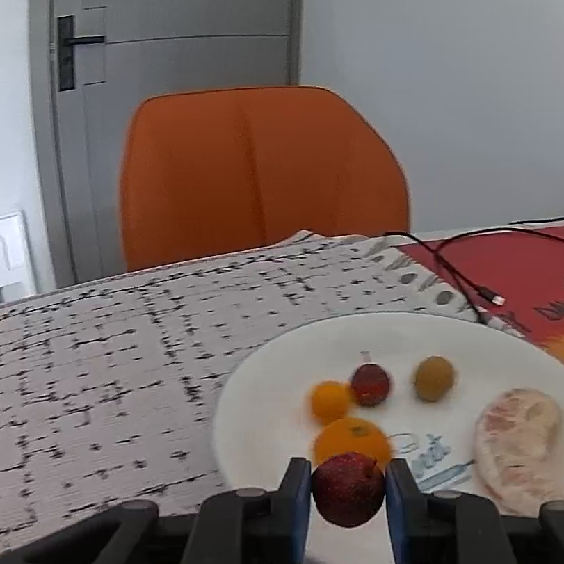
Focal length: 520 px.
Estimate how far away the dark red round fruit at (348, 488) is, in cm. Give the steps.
Actual size: about 1.9 cm
Endpoints: (338, 455), (361, 525)
Size in pixels = sqrt((361 - 338)^2 + (525 - 455)^2) = 74 px
Distance = focal length * actual size / size in pixels = 520 * 1.9 / 74 = 13.4 cm
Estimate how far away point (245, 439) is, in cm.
24.0
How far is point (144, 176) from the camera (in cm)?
60.3
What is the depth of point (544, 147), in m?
0.876
